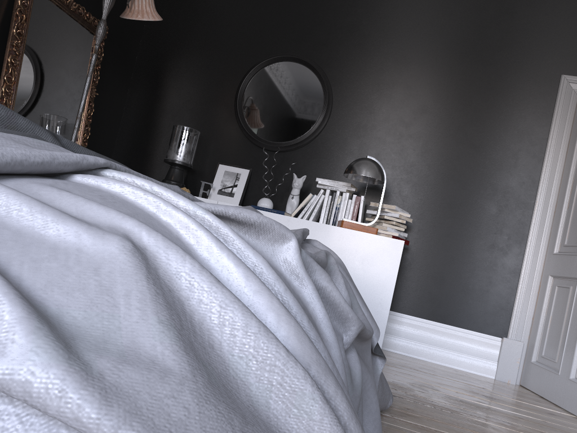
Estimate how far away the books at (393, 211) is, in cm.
408.0
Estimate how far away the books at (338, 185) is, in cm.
420.7
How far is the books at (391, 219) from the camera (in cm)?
405.2
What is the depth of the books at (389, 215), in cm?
405.8
